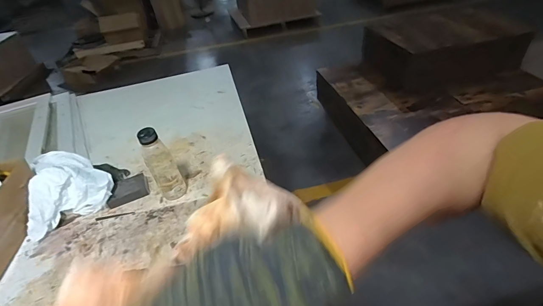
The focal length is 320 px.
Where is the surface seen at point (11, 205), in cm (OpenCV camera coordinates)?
(-61.3, 12.4, 74.2)

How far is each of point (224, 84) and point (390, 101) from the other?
1197 mm

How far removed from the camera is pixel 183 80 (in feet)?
4.57

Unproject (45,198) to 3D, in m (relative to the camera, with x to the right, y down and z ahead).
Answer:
(-0.537, 0.108, 0.749)

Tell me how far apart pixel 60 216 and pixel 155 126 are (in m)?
0.45

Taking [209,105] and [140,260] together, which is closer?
[140,260]

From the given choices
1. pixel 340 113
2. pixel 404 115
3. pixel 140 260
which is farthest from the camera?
pixel 340 113

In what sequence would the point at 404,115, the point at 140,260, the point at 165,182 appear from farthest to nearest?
1. the point at 404,115
2. the point at 165,182
3. the point at 140,260

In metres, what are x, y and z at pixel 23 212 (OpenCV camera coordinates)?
(-0.603, 0.145, 0.768)

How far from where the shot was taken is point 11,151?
1070 millimetres

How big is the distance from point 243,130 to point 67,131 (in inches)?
24.71

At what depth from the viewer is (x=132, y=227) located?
729 millimetres

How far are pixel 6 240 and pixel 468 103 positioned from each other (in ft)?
7.17

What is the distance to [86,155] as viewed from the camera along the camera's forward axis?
100.7cm

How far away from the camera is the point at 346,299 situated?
136.9 cm

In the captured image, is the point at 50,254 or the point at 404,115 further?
the point at 404,115

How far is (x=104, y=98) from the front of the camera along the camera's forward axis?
132.4 centimetres

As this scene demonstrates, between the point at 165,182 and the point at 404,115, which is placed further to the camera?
the point at 404,115

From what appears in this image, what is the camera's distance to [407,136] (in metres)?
1.63

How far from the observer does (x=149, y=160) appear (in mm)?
722

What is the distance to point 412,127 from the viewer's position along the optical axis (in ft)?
5.47

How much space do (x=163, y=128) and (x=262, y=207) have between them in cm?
95.0

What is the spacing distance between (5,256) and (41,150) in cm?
40.7
